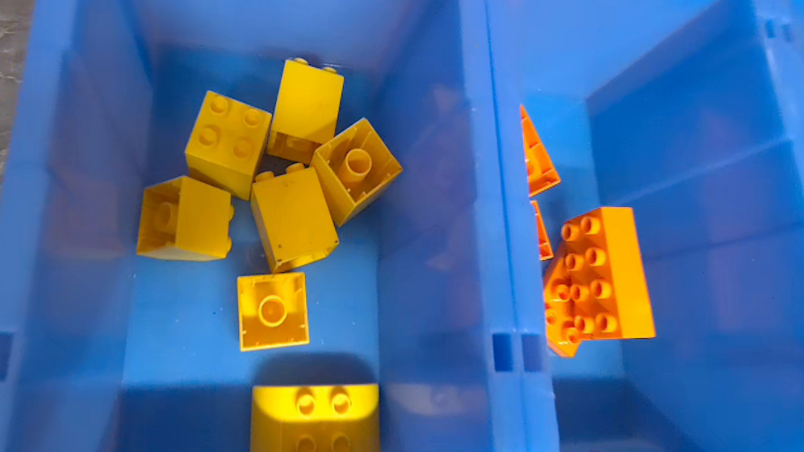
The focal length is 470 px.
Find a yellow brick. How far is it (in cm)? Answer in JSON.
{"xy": [313, 425], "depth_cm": 21.2}
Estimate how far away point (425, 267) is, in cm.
19.7
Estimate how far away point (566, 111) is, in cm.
31.4
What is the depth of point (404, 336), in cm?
21.3
